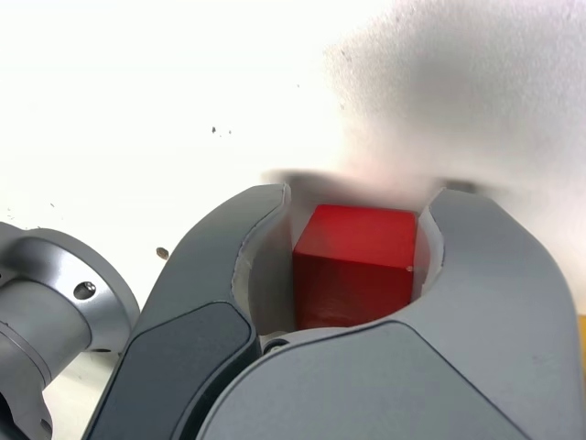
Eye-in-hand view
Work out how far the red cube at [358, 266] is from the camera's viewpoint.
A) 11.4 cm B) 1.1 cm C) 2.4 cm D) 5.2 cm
A)

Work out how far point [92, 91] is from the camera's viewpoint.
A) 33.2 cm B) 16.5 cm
B)

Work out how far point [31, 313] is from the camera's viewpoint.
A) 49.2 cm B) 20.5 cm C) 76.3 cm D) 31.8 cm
B)

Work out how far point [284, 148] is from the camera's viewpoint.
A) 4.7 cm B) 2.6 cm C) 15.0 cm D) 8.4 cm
C)

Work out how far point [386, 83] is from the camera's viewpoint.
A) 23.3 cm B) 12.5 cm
B)

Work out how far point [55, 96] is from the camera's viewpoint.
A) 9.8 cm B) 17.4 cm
B)

